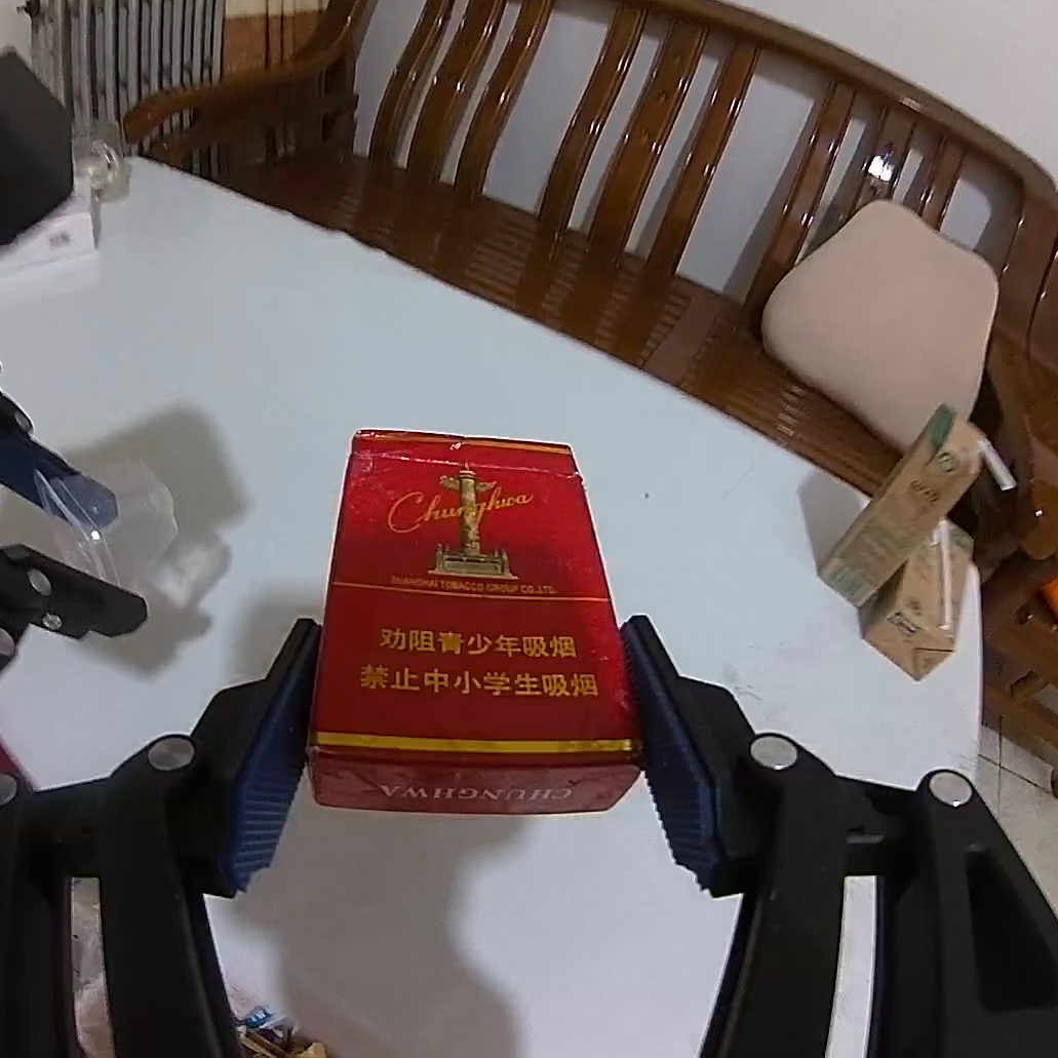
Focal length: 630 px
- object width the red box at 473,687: 52 mm
